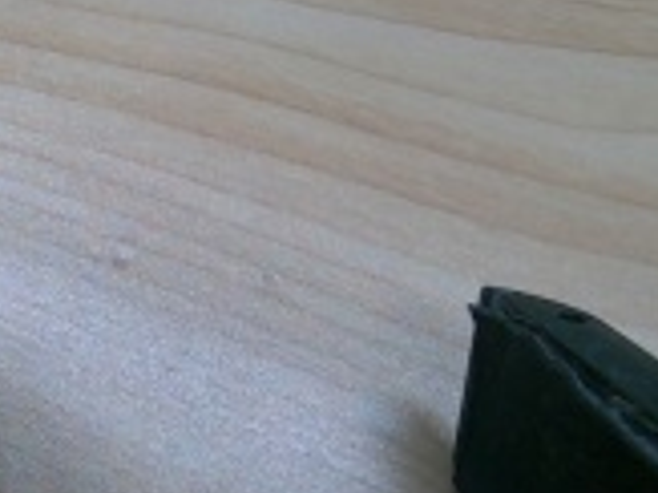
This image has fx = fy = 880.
Pixel (135, 204) is at a depth of 4.8 inches.
Straight-line distance, pixel (135, 204) to pixel (62, 438): 1.4 inches.
Pixel (591, 135) lies at roughly 5.7 inches from the camera.
Along the camera's viewing axis, pixel (349, 90) is 5.6 inches out.
From the lens, pixel (571, 381) is about 3.1 inches away.
Measured from the camera, the closer of pixel (607, 204) and pixel (62, 438) is pixel (62, 438).
